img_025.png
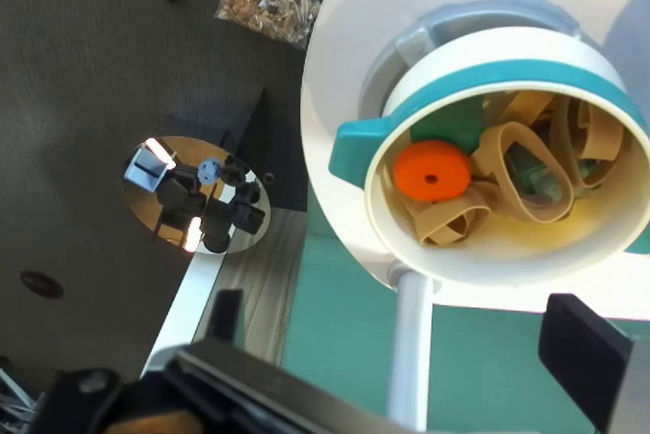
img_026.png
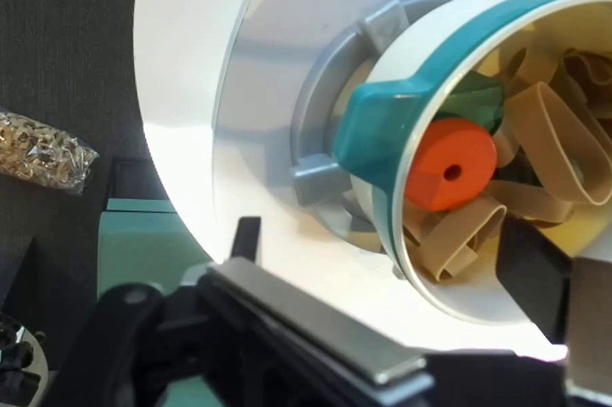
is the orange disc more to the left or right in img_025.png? right
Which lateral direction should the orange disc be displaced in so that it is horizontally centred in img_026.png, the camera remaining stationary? left
